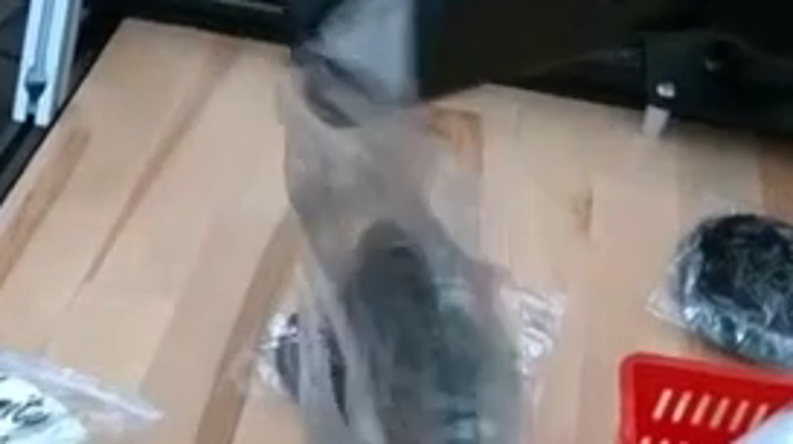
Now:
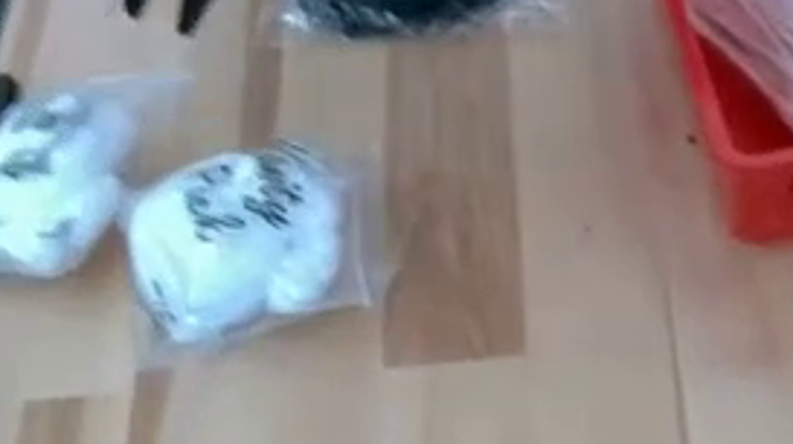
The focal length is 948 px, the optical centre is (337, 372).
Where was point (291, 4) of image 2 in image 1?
[268, 359]
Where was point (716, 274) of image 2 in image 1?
out of view
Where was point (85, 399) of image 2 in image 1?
out of view
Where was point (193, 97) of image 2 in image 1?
[144, 415]
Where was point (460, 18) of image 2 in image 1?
hidden
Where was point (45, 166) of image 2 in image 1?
out of view
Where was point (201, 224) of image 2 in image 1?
out of view
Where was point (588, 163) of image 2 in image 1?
out of view
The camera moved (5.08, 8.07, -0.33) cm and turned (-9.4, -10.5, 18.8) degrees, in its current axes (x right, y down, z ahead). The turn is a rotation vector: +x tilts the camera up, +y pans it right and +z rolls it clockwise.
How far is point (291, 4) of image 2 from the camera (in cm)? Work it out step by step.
Match in image 1: (268, 359)
Lens distortion: small
With the camera's turn undone = (268, 359) rotated by (9.4, 10.5, -18.8) degrees = (413, 199)
Parallax in y = 199 - 4 = 195 px
Pixels from centre = 199 - 372 = -173 px
Depth = (focal length * move down - pixels from centre * move ahead) / parallax = (948 * 8.07 - (-173) * (-0.33)) / 195 = (7650.36 - 57.09) / 195 = 7593.27 / 195 = 38.9 cm
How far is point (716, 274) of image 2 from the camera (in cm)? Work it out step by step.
Match in image 1: out of view, so can't triangulate
Depth ~ 28.9 cm
